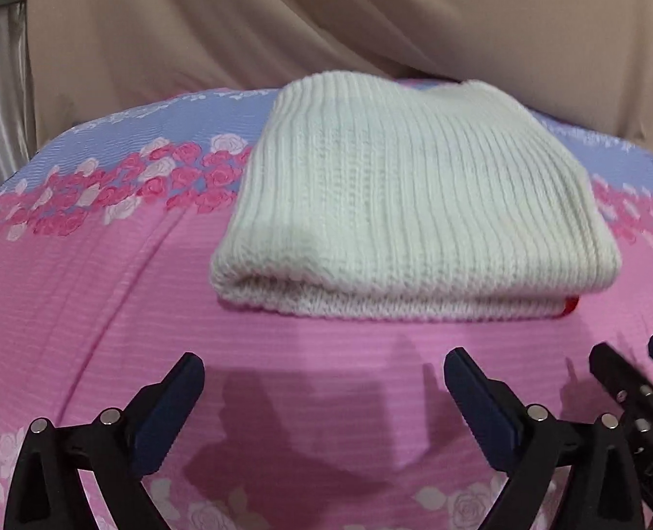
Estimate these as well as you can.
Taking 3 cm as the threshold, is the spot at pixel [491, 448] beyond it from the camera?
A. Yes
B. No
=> A
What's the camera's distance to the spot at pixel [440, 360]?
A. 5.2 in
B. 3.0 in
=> A
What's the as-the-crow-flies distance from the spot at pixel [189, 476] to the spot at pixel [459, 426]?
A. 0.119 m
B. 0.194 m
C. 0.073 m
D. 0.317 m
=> A
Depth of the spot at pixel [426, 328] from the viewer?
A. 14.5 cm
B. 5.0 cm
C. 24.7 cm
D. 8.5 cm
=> A
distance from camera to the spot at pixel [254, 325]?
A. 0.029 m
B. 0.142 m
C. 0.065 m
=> B
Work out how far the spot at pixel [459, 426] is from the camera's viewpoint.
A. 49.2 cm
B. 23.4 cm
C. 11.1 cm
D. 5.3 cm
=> C
